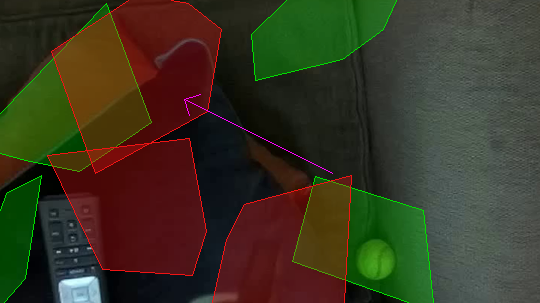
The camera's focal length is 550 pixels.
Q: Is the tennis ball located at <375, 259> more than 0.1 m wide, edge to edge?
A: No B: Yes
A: A
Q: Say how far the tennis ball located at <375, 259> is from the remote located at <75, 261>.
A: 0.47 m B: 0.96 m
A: A
